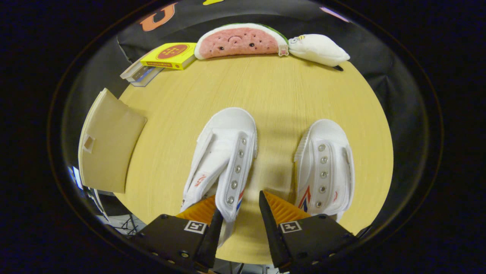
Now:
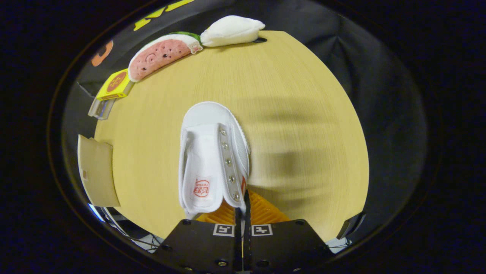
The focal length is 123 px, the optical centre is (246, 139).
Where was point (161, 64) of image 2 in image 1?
[241, 52]
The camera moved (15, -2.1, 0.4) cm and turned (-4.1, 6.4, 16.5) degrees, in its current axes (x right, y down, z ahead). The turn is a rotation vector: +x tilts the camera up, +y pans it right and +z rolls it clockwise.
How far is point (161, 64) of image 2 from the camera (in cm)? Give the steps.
Same point in image 1: (241, 52)
Lens distortion: too large to triangulate
Depth by eye ≈ 24.6 cm
